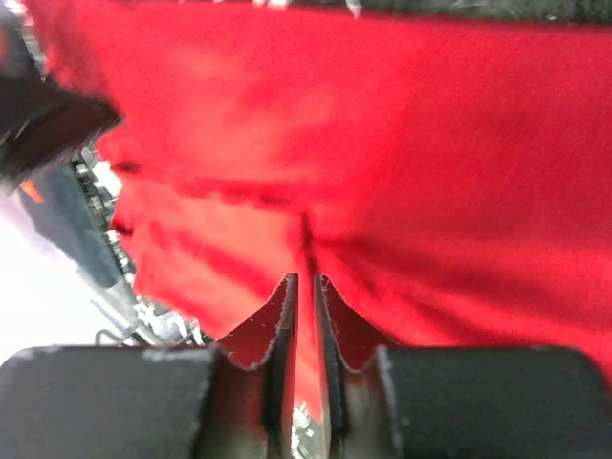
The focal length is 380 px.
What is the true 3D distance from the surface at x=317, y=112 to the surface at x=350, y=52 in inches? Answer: 1.0 inches
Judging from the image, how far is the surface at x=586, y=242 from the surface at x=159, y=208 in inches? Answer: 10.3 inches
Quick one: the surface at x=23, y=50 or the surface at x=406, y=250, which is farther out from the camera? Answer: the surface at x=23, y=50
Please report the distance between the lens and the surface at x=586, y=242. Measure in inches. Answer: 4.1 inches
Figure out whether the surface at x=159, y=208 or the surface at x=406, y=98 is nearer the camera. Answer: the surface at x=406, y=98
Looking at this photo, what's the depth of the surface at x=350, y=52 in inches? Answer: 4.9 inches
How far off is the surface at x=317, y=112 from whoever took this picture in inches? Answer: 5.7 inches
